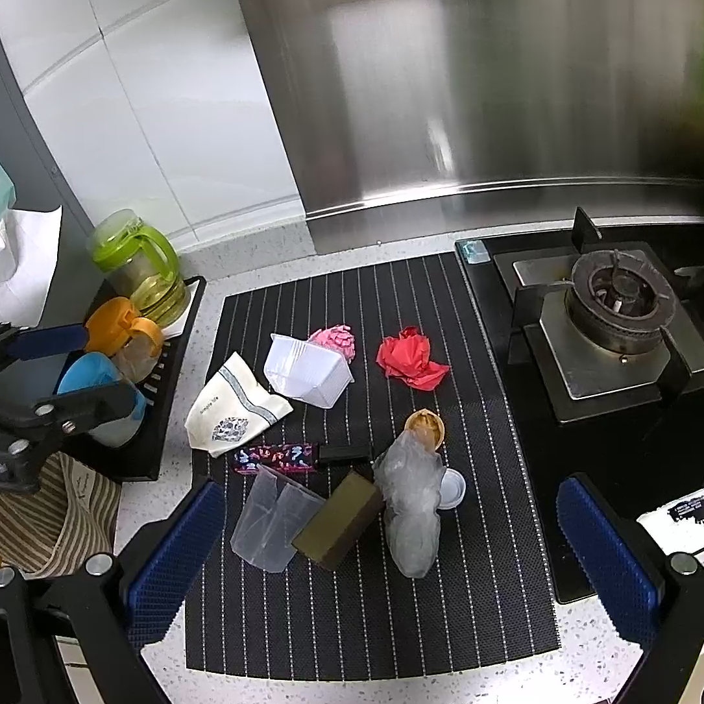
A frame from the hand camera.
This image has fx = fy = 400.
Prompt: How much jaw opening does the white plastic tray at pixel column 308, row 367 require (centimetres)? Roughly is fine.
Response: About 5 cm.

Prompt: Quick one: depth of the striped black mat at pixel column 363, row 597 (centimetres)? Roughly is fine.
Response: The depth is 27 cm.

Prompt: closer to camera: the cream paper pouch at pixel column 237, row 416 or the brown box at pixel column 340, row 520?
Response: The brown box, I think.

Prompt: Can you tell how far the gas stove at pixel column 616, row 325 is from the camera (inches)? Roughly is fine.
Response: Estimated at 13 in.

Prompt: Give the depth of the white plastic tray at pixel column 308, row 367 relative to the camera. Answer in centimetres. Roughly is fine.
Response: 34 cm.

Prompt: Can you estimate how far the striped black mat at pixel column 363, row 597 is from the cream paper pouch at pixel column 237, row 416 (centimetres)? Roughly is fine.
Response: It's about 19 cm.

